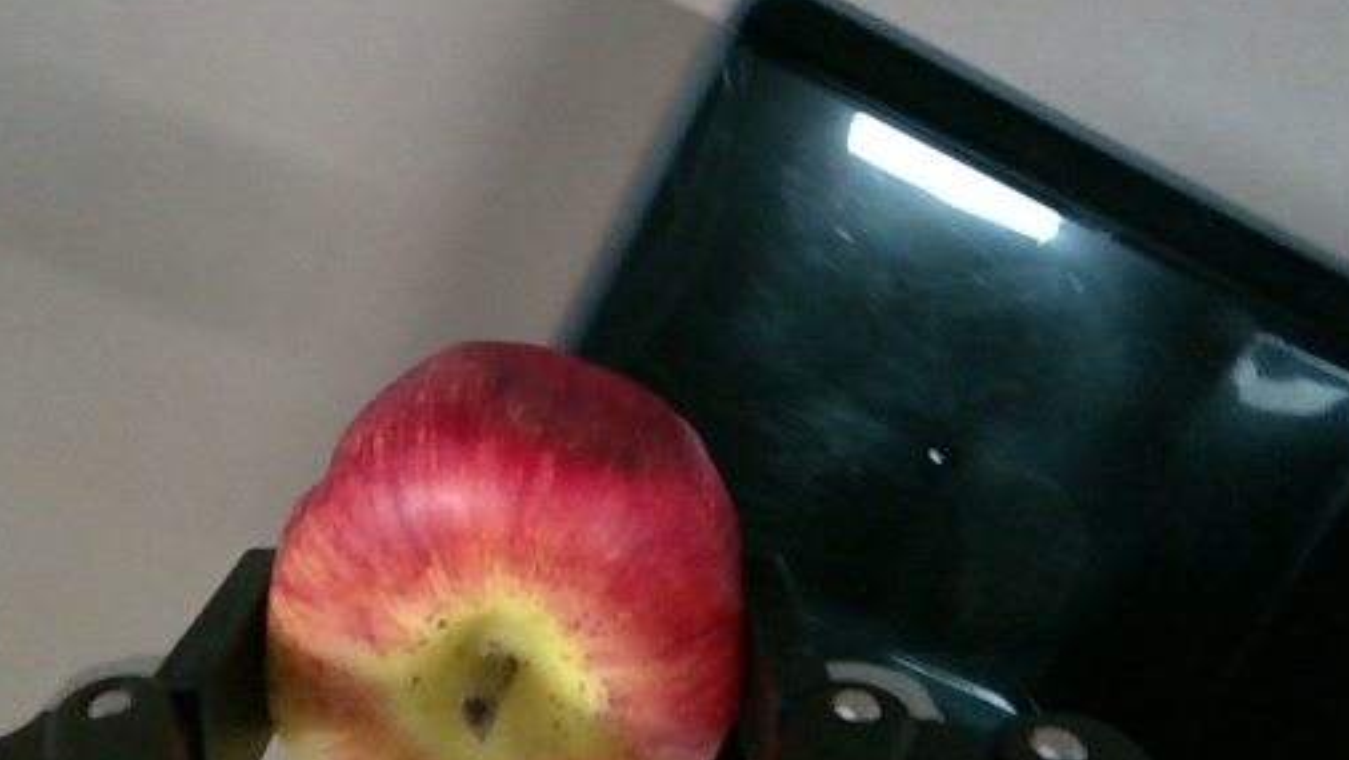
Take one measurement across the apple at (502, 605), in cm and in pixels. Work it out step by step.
Actual size ≈ 6.1 cm
Edge pixels: (270, 605), (739, 605)
Size in pixels = 739 - 270 = 469 px
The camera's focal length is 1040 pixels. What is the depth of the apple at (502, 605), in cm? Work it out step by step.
Depth = focal length * actual size / size in pixels = 1040 * 6.1 / 469 = 13.5 cm
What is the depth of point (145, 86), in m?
0.372
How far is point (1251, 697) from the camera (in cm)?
39.8
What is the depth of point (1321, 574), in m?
0.389
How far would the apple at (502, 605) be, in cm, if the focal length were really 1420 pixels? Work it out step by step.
Depth = focal length * actual size / size in pixels = 1420 * 6.1 / 469 = 18.5 cm
